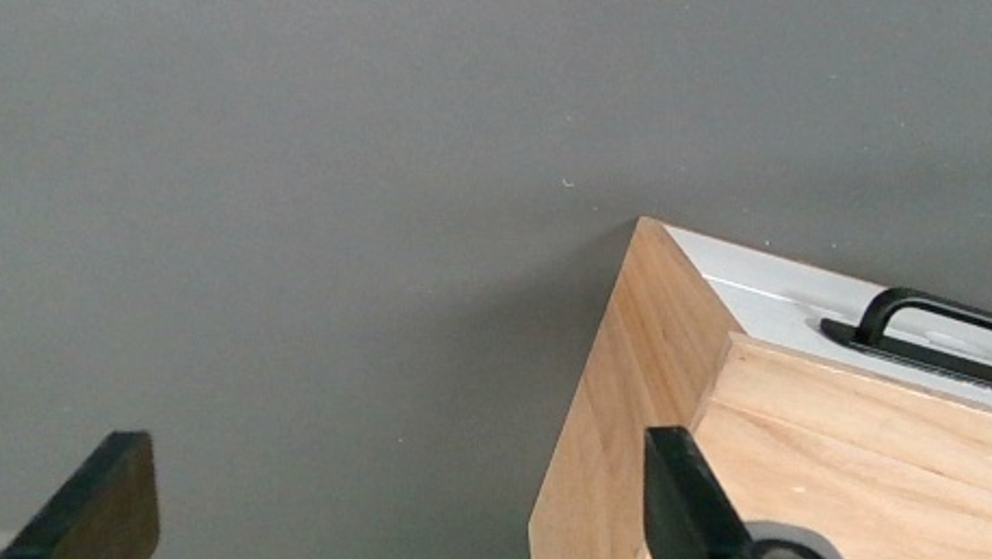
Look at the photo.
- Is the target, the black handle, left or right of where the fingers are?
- right
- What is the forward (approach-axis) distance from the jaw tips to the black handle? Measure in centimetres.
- about 26.0 cm
